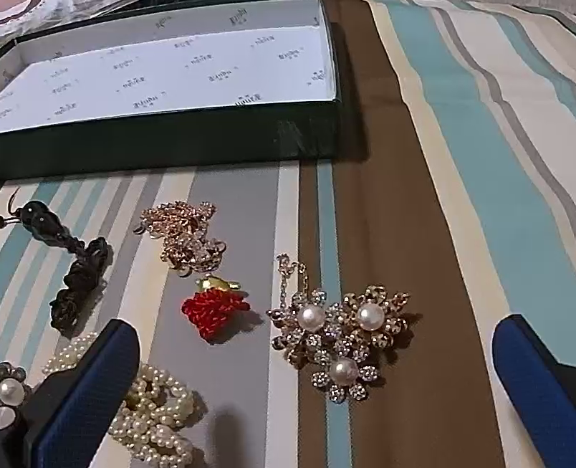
The real-world distance between the red knot charm near (216, 307) and the pearl flower brooch near (344, 336) is approximately 48 mm.
As far as I can tell, the red knot charm near (216, 307) is 159 mm from the camera.
Measured from the camera, point (252, 49) is 343 mm away.
